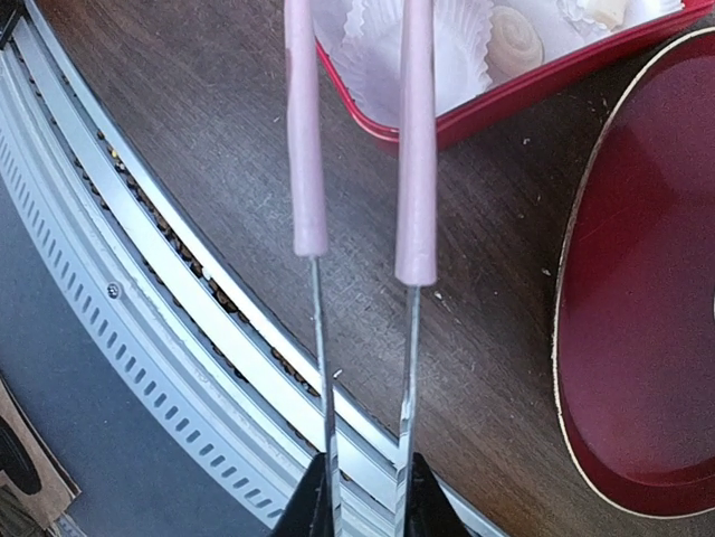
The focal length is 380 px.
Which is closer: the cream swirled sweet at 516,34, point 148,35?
The cream swirled sweet at 516,34, by the look of it.
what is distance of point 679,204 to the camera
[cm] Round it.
15 centimeters, roughly.
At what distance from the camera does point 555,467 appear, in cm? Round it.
Maybe 19 centimeters.
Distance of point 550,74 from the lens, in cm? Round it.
It's about 11 centimeters away.
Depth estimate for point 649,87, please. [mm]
141 millimeters, roughly.
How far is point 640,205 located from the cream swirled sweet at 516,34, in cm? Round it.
Close to 10 centimeters.
